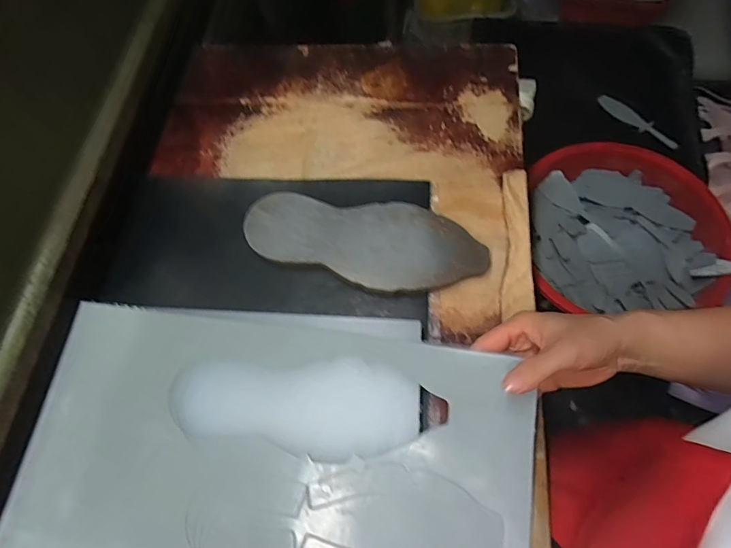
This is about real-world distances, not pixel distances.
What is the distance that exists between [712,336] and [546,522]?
0.20 m

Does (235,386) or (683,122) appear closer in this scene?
(235,386)

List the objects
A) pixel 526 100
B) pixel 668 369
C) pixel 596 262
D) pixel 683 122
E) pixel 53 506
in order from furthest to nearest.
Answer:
pixel 683 122
pixel 596 262
pixel 526 100
pixel 53 506
pixel 668 369

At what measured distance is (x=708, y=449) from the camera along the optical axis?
0.22 metres

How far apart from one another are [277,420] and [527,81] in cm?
54.8

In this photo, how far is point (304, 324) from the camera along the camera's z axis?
446mm

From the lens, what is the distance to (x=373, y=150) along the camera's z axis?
1.850 ft

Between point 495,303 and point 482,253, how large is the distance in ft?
0.19

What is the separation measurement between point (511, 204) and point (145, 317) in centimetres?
43.0

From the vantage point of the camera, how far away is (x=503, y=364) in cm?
36.3

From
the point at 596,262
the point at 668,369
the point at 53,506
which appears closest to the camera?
the point at 668,369

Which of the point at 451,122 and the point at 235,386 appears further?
the point at 451,122

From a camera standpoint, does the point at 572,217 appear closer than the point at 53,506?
No

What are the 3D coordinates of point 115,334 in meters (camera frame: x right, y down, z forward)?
(-0.265, 0.064, 0.459)

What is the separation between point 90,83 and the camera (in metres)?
0.50

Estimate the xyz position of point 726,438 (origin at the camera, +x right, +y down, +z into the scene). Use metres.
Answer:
(0.182, 0.083, 0.219)

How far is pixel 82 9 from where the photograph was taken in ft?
1.56

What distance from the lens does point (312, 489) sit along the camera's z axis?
1.285 ft

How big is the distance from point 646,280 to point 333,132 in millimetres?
622

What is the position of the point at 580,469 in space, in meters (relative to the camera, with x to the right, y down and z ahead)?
(0.209, 0.190, 0.422)

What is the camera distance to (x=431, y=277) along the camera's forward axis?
46.5 cm

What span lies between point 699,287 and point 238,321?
800mm

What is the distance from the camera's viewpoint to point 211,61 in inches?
25.68
